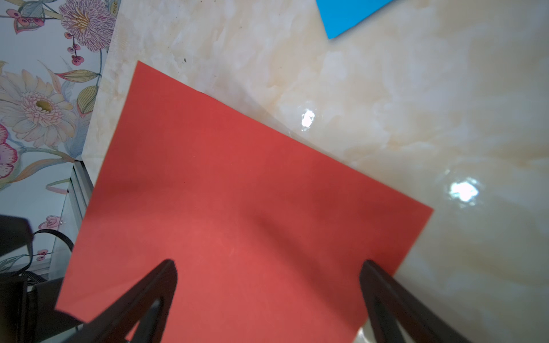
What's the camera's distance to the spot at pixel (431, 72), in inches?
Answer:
3.5 in.
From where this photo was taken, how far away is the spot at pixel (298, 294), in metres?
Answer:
0.116 m.
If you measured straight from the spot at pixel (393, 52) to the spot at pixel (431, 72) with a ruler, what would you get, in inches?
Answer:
0.8 in.
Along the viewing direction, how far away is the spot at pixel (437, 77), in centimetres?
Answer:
8.8 cm.
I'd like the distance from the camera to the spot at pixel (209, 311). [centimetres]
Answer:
14.8 cm.
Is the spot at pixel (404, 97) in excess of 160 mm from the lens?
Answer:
No.
